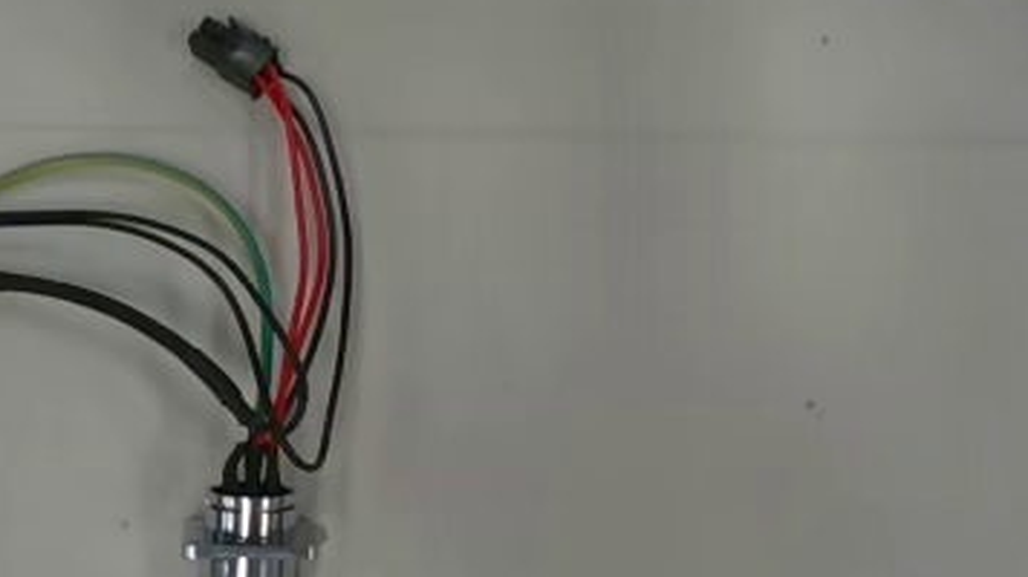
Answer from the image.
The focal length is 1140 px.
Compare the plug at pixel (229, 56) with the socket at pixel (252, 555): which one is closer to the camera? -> The socket
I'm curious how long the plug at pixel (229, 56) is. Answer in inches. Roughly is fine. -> Approximately 1 in
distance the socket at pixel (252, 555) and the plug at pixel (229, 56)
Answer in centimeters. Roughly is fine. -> Approximately 14 cm
